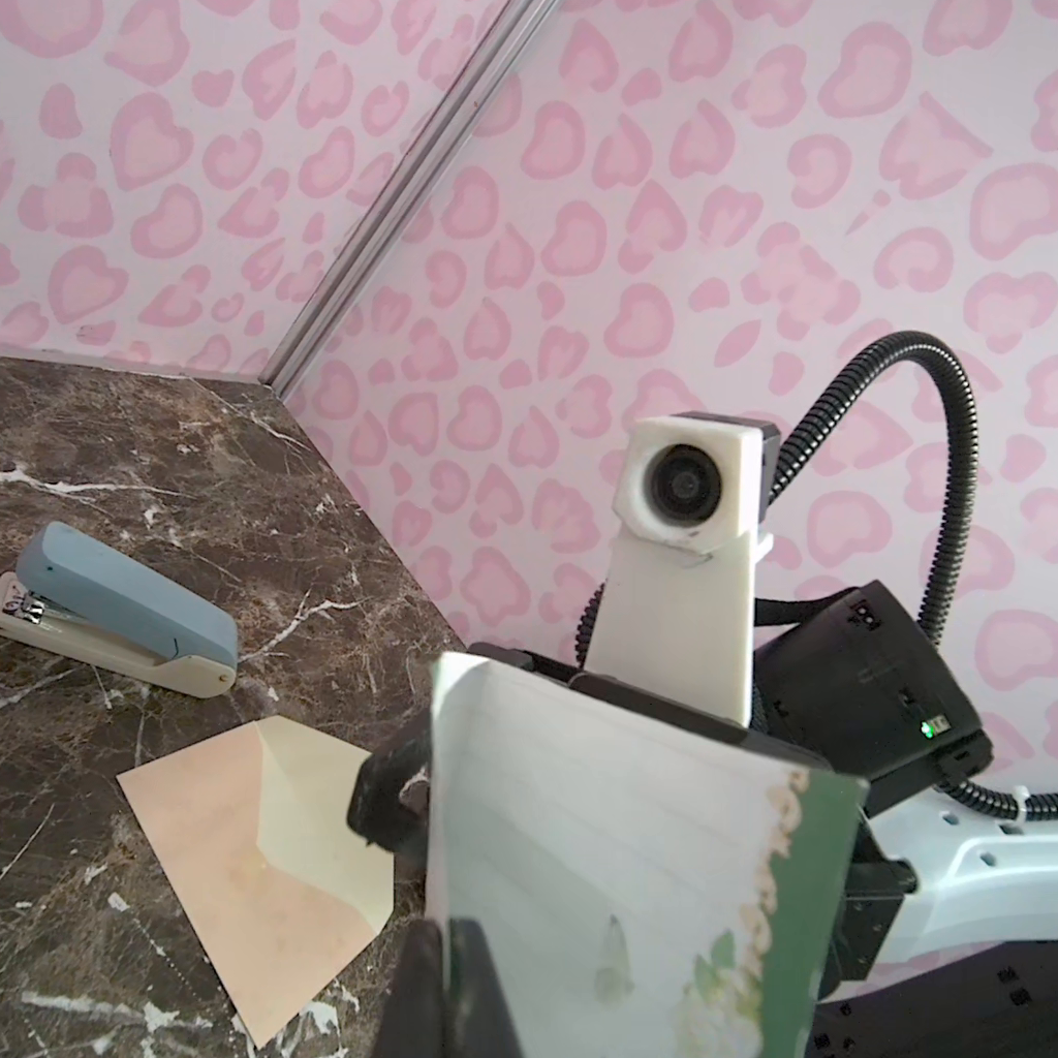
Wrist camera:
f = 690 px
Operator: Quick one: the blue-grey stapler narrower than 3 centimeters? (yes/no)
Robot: No.
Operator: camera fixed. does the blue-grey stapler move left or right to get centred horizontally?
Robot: Right.
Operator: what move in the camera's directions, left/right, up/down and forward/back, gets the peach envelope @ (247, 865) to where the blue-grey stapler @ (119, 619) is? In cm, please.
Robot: Left by 7.8 centimeters; up by 14.3 centimeters; back by 0.3 centimeters.
